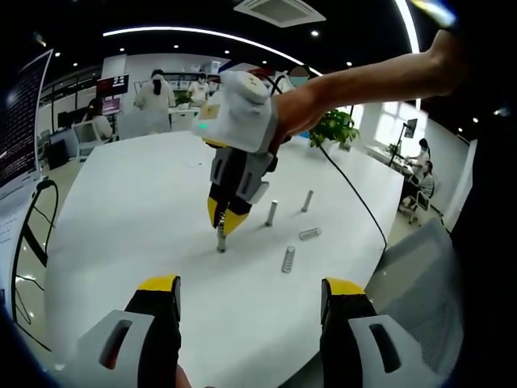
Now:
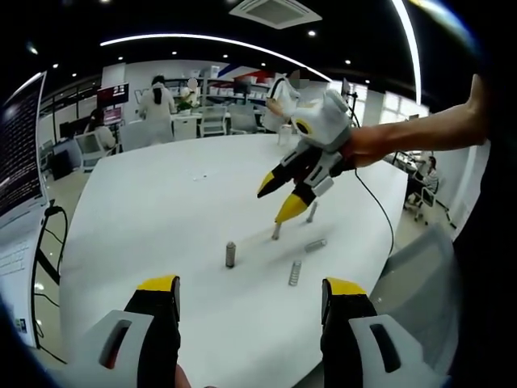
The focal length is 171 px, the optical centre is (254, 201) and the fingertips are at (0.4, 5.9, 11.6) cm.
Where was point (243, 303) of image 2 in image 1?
[235, 290]
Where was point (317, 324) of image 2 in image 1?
[315, 319]
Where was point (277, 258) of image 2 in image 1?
[271, 244]
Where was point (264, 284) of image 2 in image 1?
[257, 270]
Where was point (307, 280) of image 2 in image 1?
[301, 268]
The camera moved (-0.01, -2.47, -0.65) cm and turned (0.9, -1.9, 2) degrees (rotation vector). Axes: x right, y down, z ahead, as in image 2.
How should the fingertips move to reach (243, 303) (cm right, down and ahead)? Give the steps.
Same point in image 1: (235, 290)
Lens distortion: too large to triangulate
Depth: about 22.8 cm
Right of the camera: about -1.6 cm
Down from the camera: about 15.6 cm
Offset = (right, down, depth) - fingertips = (-1.6, 15.6, 22.8) - (0.4, 5.9, 11.6) = (-2.0, 9.7, 11.2) cm
If I closed now, would that point be between the fingertips? no
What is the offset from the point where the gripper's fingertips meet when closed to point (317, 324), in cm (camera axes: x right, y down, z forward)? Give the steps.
Same point in image 1: (315, 319)
Lens distortion: too large to triangulate
Depth: about 19.9 cm
Right of the camera: about 9.8 cm
Down from the camera: about 18.9 cm
Offset = (right, down, depth) - fingertips = (9.8, 18.9, 19.9) - (0.4, 5.9, 11.6) = (9.4, 13.0, 8.3) cm
If I closed now, would that point be between the fingertips? no
